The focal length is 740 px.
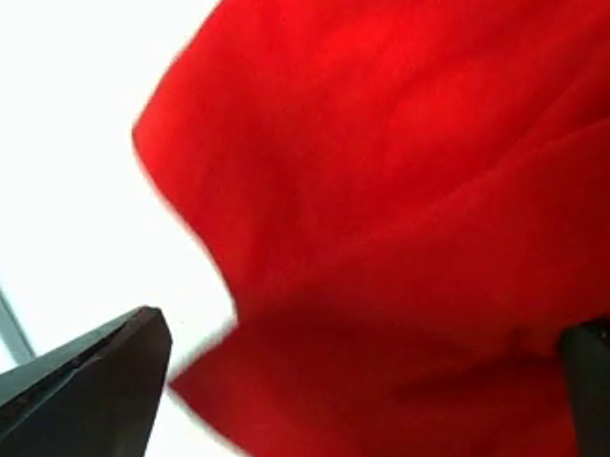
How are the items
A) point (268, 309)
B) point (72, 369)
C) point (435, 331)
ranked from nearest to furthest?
point (72, 369)
point (435, 331)
point (268, 309)

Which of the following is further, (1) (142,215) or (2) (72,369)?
(1) (142,215)

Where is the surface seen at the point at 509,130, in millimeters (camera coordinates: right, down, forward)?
(37, -18, 131)

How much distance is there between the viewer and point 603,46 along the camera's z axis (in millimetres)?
117

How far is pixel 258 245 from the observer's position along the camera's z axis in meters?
0.17

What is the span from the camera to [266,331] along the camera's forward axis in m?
0.16

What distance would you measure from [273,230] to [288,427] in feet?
0.15

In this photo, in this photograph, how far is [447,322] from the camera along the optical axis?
0.446ft

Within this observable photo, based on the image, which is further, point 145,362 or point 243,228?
point 243,228

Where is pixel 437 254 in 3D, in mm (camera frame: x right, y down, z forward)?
(24, 5, 134)

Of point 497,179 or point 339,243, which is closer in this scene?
point 497,179

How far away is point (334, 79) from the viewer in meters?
0.15

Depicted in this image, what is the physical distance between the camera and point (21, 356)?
0.26 m

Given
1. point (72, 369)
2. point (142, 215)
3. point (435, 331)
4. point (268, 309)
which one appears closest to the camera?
point (72, 369)

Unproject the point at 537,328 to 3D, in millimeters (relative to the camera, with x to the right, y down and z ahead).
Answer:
(43, 18, 131)

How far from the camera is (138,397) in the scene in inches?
5.36

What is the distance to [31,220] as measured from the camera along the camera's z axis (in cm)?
24.1

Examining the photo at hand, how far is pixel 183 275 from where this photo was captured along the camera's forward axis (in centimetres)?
20.7

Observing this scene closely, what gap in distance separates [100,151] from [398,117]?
0.331 feet

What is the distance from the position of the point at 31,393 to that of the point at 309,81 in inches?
3.28

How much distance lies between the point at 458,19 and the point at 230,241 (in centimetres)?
7.2

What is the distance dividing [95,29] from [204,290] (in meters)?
0.07

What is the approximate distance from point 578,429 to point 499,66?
69 mm
